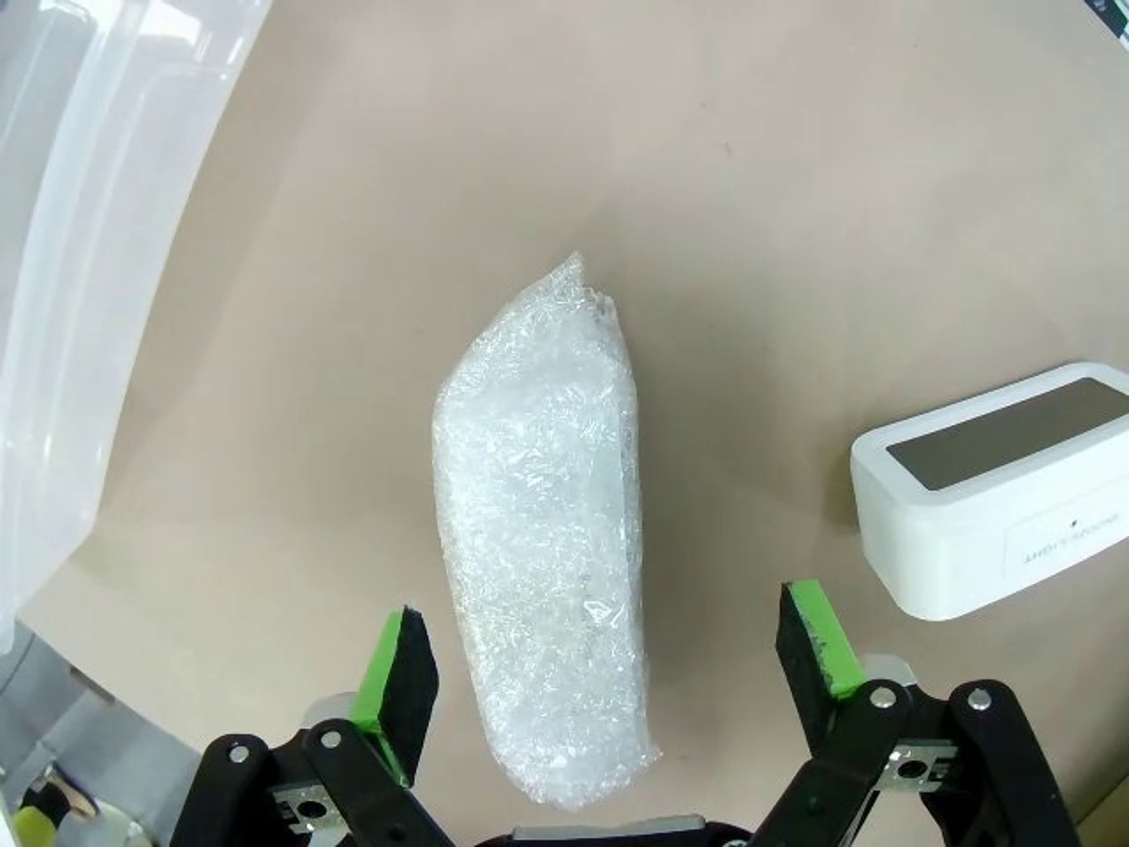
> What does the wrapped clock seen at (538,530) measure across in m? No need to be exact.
0.06
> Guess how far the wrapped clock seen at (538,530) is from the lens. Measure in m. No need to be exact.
0.17
